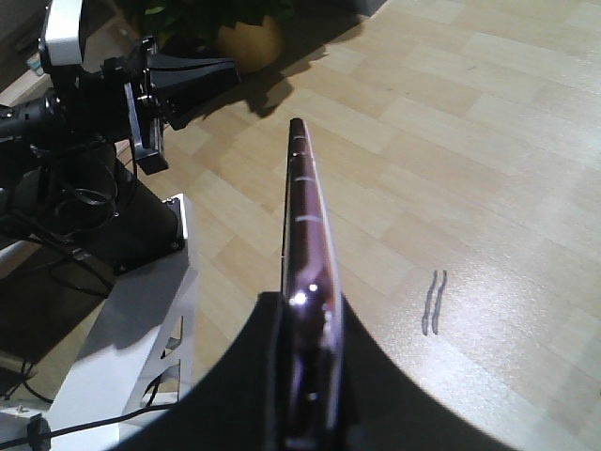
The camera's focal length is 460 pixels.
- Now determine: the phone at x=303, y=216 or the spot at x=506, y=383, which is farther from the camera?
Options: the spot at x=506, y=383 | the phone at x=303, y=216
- the spot at x=506, y=383
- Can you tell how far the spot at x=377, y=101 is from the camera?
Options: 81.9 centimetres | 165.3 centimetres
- 165.3 centimetres
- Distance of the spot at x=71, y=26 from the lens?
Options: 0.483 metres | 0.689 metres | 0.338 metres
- 0.338 metres
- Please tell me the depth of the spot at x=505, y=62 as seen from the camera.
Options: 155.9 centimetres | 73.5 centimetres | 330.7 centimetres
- 155.9 centimetres
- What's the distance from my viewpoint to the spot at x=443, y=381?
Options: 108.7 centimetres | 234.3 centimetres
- 108.7 centimetres
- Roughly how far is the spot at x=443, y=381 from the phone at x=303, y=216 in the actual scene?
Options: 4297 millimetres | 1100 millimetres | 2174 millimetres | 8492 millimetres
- 1100 millimetres
